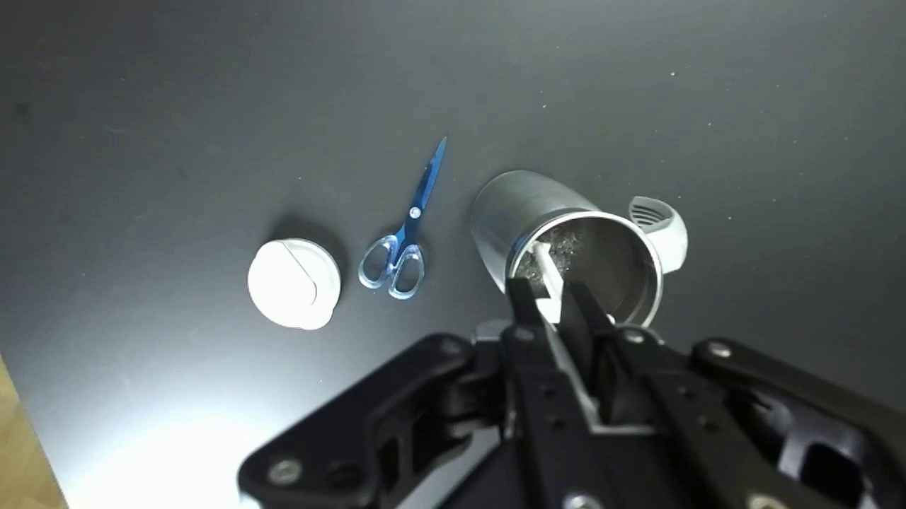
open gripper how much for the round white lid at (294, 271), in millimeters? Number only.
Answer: 87
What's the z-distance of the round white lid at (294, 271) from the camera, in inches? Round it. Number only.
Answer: 20
